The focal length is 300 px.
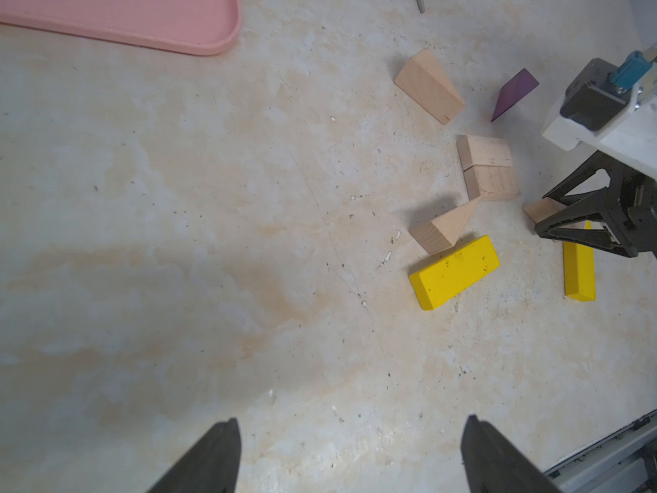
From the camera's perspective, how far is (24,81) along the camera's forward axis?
0.563 ft

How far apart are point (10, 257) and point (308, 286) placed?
155 mm

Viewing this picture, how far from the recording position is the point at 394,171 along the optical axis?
0.26 meters

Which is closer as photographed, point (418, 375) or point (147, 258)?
point (147, 258)

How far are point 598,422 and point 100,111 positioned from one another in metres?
0.49

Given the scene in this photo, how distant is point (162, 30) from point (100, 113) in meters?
0.07

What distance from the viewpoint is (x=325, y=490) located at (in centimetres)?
18.4

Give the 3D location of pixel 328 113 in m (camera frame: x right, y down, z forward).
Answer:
(0.001, -0.100, 0.244)

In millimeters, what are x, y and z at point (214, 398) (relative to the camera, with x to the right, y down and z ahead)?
(-65, 82, 173)

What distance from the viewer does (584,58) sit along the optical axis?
44.4 centimetres

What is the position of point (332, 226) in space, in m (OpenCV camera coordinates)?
(0.004, -0.014, 0.224)

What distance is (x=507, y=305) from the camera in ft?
0.91

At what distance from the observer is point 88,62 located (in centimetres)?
18.5

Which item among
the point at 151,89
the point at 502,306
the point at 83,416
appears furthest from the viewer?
the point at 502,306

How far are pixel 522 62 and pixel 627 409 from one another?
40.0cm

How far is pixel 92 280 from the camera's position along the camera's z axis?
0.16 meters

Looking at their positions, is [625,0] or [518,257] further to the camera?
[625,0]

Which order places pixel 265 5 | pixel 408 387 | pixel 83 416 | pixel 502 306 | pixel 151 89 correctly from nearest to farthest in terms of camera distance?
pixel 83 416 < pixel 151 89 < pixel 408 387 < pixel 265 5 < pixel 502 306

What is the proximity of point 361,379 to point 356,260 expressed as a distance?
0.08 meters

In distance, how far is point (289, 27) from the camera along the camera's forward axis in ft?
0.81

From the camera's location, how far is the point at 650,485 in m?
0.30

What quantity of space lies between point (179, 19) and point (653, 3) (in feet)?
2.80

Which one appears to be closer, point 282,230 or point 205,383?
point 205,383
